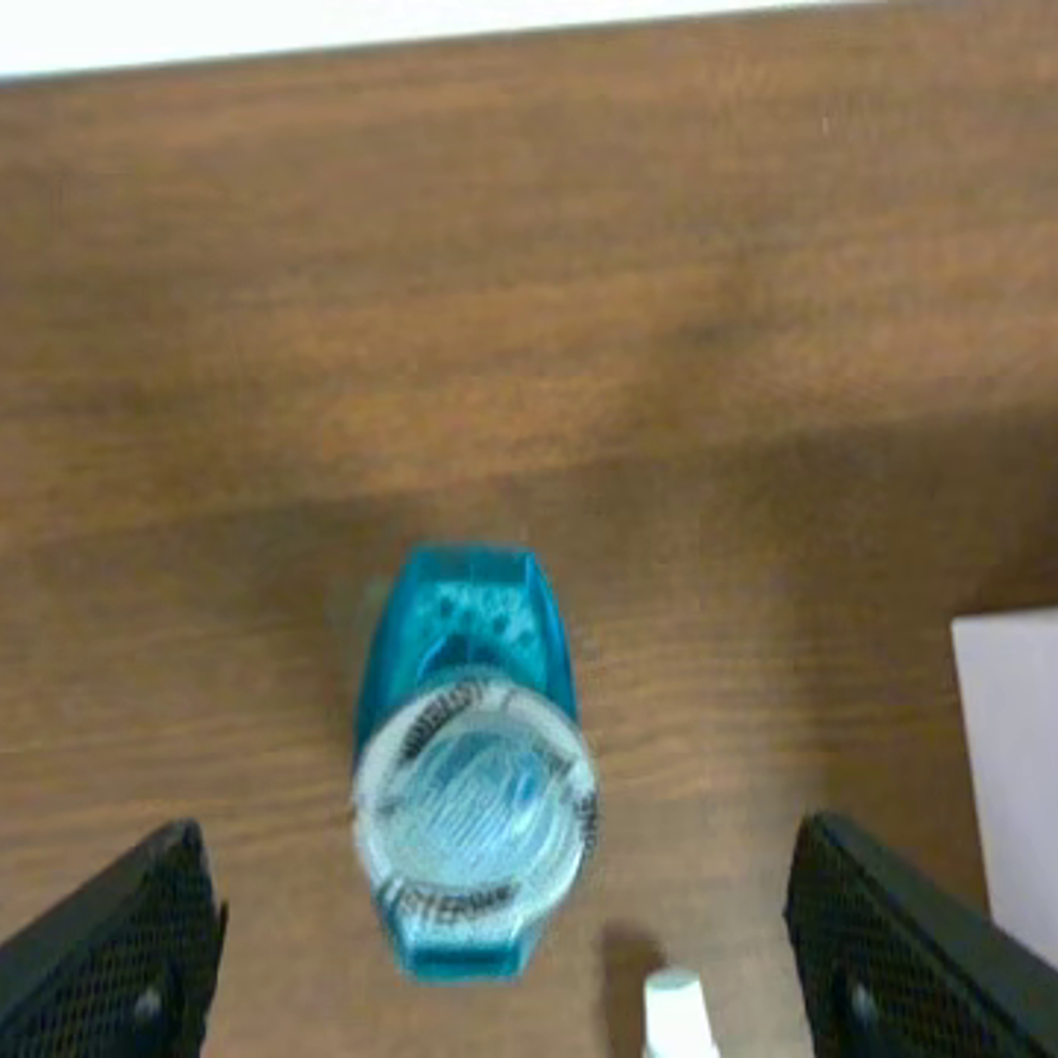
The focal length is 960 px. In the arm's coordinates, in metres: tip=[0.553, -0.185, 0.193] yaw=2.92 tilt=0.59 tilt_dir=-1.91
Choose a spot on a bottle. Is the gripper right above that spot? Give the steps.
Bottle: pixel (474, 774)
Where the gripper would land: (484, 809)
Offset right in the image ≈ -0.001 m
Offset up in the image ≈ 0.005 m
Image right, in the arm's axes = (cos(yaw), sin(yaw)) = (cos(2.92), sin(2.92)) = (-0.976, 0.220)
Image up, in the arm's axes = (-sin(yaw), cos(yaw)) = (-0.220, -0.976)
Move = offset right × image right + offset up × image up = -0.001 × (-0.976, 0.220) + 0.005 × (-0.220, -0.976) = (0.000, -0.005) m
Target = tip + move = (0.553, -0.185) + (0.000, -0.005) = (0.553, -0.190) m
Length of the move = √(0.000² + (-0.005)²) = 0.005 m
Lined up (within 0.02 m)? 0.005 < 0.02, so yes
